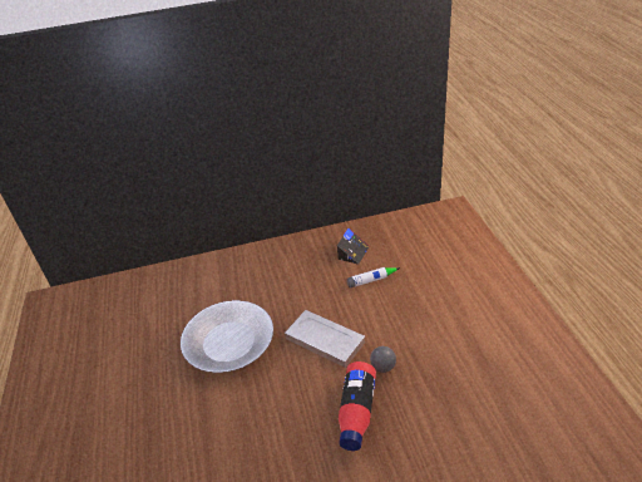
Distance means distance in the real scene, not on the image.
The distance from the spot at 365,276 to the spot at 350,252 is 3 inches.
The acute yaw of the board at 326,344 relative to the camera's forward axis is 52 deg.
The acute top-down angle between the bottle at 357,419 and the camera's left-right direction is 80 deg.
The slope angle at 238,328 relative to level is 2 deg.
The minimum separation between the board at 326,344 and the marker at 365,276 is 4 inches.
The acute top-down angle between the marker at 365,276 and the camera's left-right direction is 18 deg.
